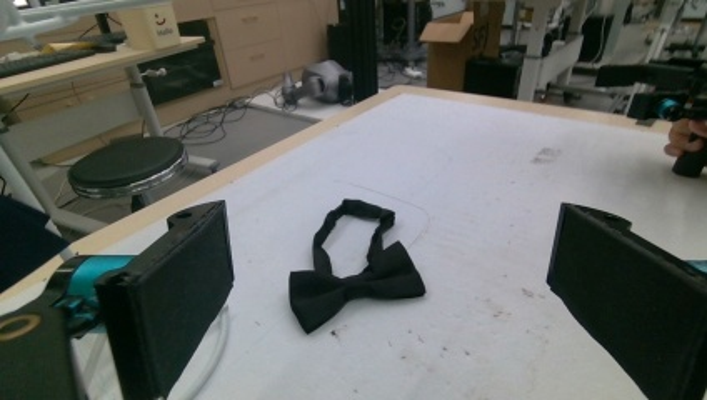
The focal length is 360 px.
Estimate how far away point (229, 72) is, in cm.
270.7
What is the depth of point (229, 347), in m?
0.246
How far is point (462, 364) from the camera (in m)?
0.225
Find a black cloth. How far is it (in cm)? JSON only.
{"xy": [389, 279], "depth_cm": 27.5}
